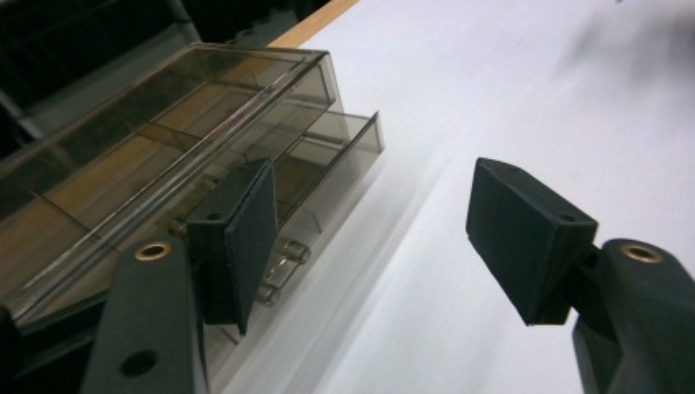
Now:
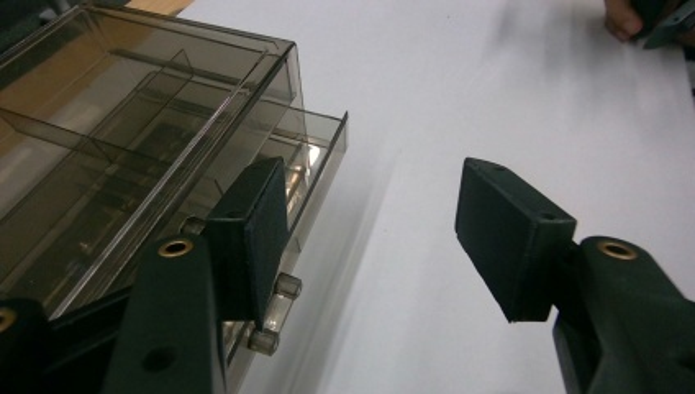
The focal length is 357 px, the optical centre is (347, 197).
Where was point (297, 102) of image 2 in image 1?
[337, 108]
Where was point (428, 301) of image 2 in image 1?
[455, 299]
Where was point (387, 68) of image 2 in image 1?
[448, 91]
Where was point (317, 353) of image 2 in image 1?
[334, 334]
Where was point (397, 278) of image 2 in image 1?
[426, 274]
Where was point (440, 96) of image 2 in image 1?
[499, 112]
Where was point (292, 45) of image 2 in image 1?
[325, 53]
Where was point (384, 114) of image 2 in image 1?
[438, 130]
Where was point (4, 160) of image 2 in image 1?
[127, 152]
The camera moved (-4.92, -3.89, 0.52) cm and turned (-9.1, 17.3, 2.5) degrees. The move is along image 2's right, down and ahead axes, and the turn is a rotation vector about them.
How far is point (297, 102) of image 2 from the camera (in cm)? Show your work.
In image 1: (337, 108)
Lens distortion: small
Without the rotation = (337, 108) rotated by (9.1, -17.3, -2.5) degrees = (215, 40)
Disparity in x = 215 - 297 = -82 px
Pixels from centre = 215 - 347 = -132 px
Depth = (focal length * move right - pixels from centre * move ahead) / disparity = (357 * (-4.92) - (-132) * 0.52) / (-82) = (-1756.44 - (-68.64)) / (-82) = -1687.8 / (-82) = 20.6 cm
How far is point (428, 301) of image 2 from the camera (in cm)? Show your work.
In image 1: (455, 299)
Lens distortion: small
Without the rotation = (455, 299) rotated by (9.1, -17.3, -2.5) degrees = (345, 234)
Disparity in x = 345 - 428 = -83 px
Pixels from centre = 345 - 347 = -2 px
Depth = (focal length * move right - pixels from centre * move ahead) / disparity = (357 * (-4.92) - (-2) * 0.52) / (-83) = (-1756.44 - (-1.04)) / (-83) = -1755.4 / (-83) = 21.1 cm
